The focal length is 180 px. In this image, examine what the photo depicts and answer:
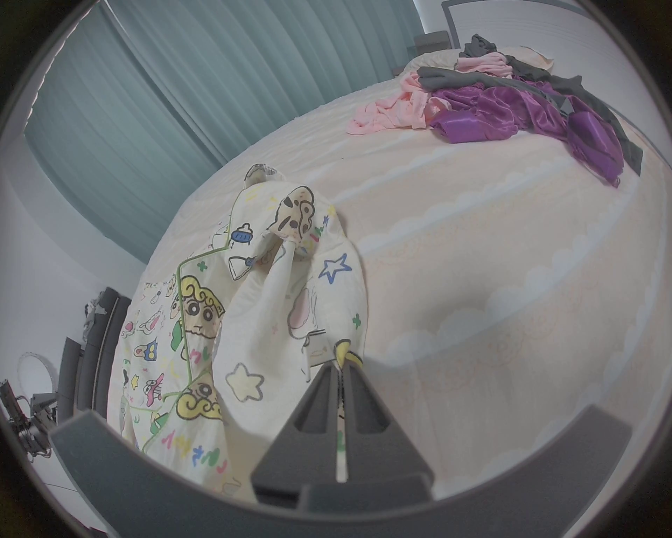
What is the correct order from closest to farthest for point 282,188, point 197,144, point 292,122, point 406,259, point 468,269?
point 468,269
point 406,259
point 282,188
point 292,122
point 197,144

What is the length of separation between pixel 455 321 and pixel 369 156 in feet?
0.685

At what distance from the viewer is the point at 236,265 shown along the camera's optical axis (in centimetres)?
13.4

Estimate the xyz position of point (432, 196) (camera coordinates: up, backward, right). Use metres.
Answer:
(0.060, -0.132, 0.080)

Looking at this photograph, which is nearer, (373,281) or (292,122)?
(373,281)

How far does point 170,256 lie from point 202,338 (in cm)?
45.0

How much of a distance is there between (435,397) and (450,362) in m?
0.019

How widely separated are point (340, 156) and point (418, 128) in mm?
121

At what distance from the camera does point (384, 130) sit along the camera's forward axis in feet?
0.772

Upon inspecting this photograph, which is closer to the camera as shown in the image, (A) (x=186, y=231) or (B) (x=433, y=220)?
(B) (x=433, y=220)

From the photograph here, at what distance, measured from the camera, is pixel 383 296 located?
0.108 meters

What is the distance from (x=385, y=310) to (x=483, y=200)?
0.378 feet

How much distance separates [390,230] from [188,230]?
53.3cm

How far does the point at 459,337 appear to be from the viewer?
7.9cm

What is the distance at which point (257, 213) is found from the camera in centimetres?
13.5

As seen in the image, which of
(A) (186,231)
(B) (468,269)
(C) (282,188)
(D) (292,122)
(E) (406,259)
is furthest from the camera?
(D) (292,122)

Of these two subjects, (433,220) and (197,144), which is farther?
(197,144)

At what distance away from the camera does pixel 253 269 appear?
0.440 feet

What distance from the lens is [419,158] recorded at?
165 millimetres

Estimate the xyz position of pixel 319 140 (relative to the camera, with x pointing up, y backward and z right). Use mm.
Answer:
(265, -326, -33)

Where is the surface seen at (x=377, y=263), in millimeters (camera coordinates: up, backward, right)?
(4, -122, 28)

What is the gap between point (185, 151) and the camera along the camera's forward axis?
932mm

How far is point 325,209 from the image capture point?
0.429ft
